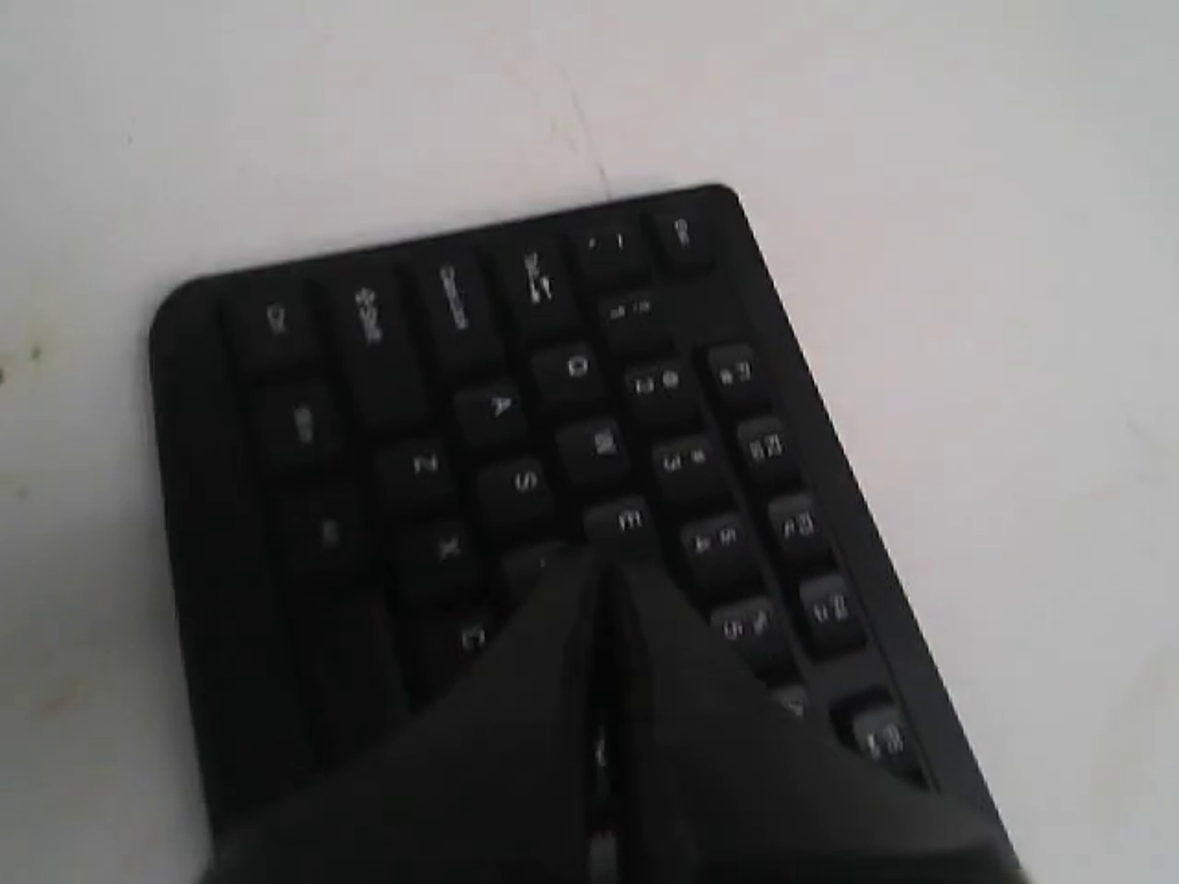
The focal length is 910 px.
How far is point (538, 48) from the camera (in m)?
0.251
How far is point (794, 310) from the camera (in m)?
0.239
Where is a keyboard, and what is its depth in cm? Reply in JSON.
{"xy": [402, 422], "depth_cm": 18.7}
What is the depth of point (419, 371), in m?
0.192
